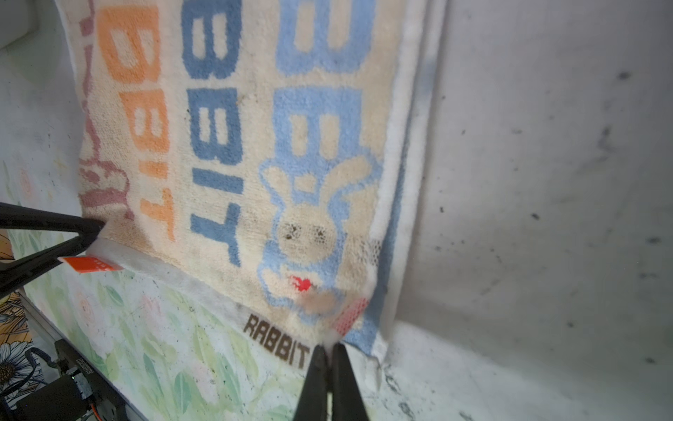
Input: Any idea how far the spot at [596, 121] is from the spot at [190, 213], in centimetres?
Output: Roughly 18.0 centimetres.
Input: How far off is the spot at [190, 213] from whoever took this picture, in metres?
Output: Approximately 0.144 metres.
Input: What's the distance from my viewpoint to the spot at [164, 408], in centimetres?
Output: 25.6 centimetres from the camera.
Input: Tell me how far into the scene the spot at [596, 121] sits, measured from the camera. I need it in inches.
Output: Roughly 2.7 inches.
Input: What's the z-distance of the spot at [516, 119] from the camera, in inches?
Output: I'd say 3.0 inches.
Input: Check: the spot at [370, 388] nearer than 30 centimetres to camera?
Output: Yes
